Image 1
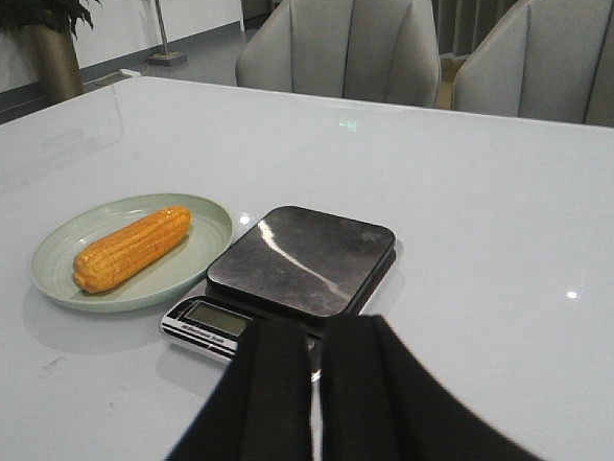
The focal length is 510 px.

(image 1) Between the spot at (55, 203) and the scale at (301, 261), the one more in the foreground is the scale at (301, 261).
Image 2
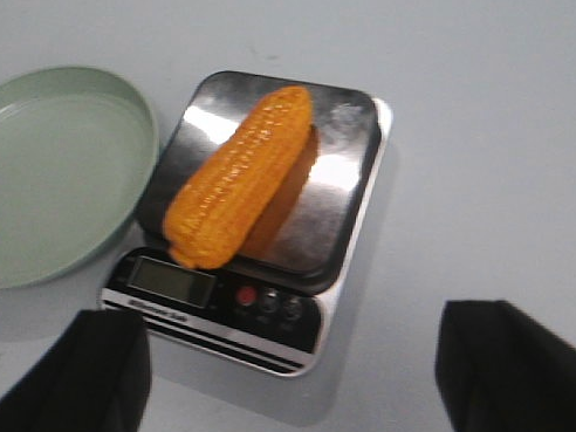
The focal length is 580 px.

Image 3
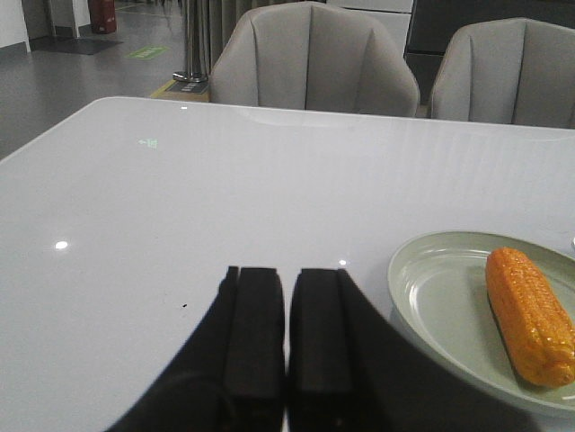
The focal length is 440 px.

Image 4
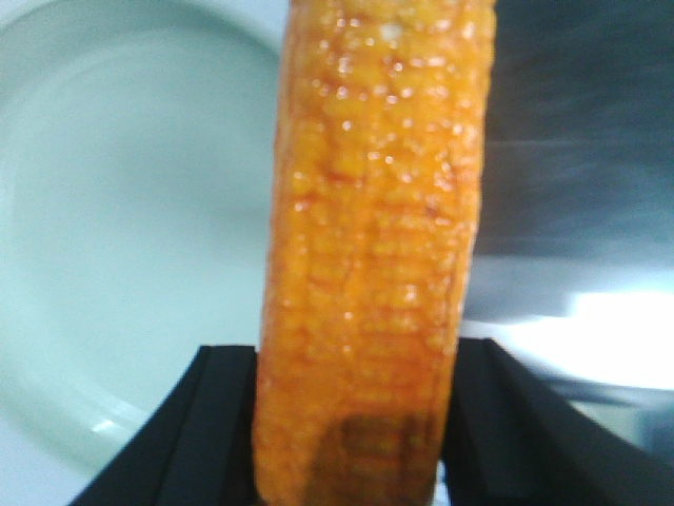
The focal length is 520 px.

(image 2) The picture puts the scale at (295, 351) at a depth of 0.327 m.
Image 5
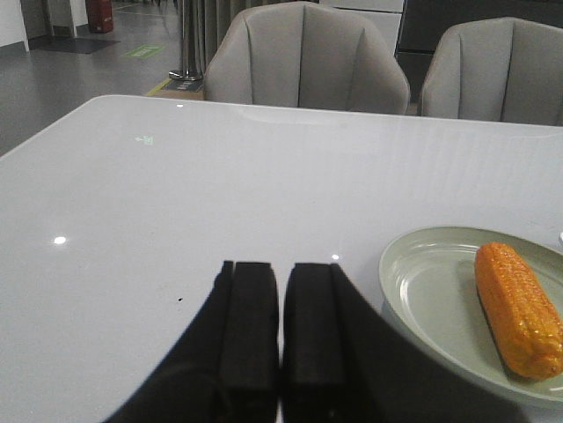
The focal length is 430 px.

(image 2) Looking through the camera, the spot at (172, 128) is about 0.454 m away.
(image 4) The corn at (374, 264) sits 0.081 m from the camera.
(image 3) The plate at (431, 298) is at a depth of 0.365 m.
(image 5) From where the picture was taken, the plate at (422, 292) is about 0.366 m away.
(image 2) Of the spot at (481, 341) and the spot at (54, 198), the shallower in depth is the spot at (481, 341).
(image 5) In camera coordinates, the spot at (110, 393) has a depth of 0.281 m.
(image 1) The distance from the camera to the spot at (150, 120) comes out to 0.915 m.
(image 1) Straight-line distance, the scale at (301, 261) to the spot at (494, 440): 0.385 m.
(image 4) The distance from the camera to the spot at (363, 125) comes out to 0.078 m.
